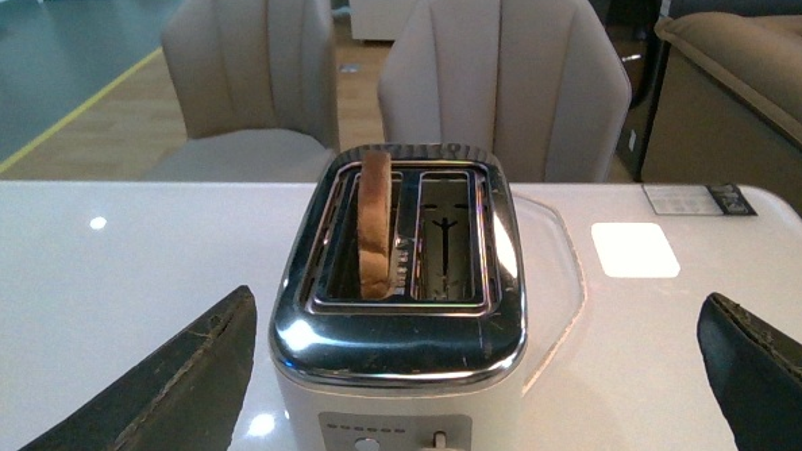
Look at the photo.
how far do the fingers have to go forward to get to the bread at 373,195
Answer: 8.6 inches
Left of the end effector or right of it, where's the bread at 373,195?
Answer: left
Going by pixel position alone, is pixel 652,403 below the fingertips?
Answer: yes
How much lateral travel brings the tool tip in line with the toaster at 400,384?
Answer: 1.0 inches to the left
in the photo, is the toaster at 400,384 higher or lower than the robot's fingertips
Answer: lower
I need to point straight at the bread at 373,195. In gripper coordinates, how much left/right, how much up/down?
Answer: 1.8 inches to the left / 4.1 inches down
